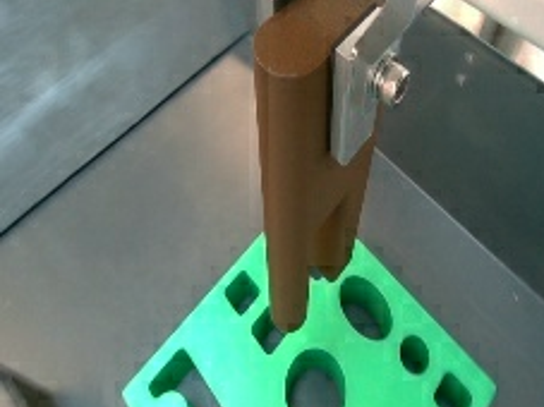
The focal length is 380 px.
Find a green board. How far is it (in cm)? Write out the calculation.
Location: (403, 386)
Opposite edges: (147, 366), (475, 366)
Size in pixels = 475 - 147 = 328 px
Actual size ~ 29.0 cm
Depth = focal length * actual size / size in pixels = 380 * 29.0 / 328 = 33.6 cm
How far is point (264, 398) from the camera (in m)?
0.317
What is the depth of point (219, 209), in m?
0.455
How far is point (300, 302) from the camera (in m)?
0.199
